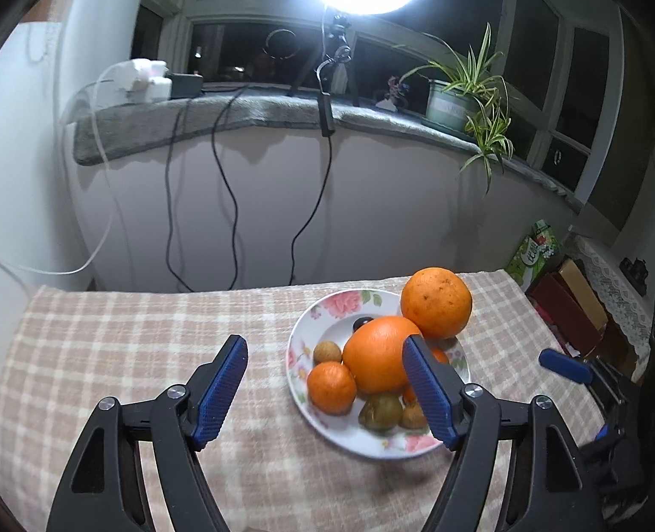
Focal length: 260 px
Operator: How far does the camera sit from the white floral plate @ (330, 310)? Give it in cm. Format: JSON
Robot: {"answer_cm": 25.8}
Operator: How far does the camera sit from the bigger orange @ (435, 301)? Give it in cm. Format: JSON
Robot: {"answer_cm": 21.4}
Operator: How far does the camera sit from the potted plant @ (454, 101)? Give it in cm. Format: JSON
Robot: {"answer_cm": 42.7}
Operator: How far does the camera sit from the spot at (207, 118)? Give it in cm. Format: JSON
Robot: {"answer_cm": 29.9}
Operator: How far does the camera sit from the spot at (298, 306)? Give it in cm. Format: JSON
Robot: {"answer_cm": 29.1}
Operator: How far does the camera sit from the spot at (426, 183)? Give it in cm. Format: JSON
Robot: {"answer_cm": 47.7}
Operator: Is the spot at (446, 215) less than 30 cm out from the lens? Format: JSON
Robot: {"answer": false}
Operator: Find the depth of the spot at (303, 158). Give it in cm. Format: JSON
Robot: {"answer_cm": 38.9}
